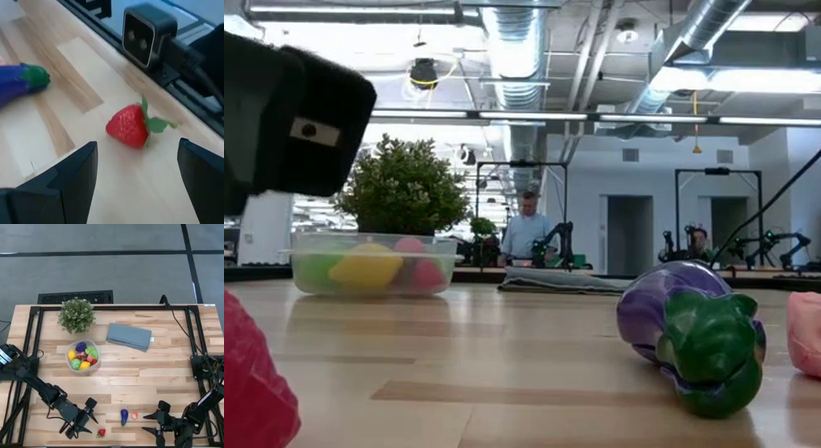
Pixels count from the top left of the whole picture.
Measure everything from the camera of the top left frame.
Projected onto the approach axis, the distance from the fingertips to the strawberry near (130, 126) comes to 3.9 cm.
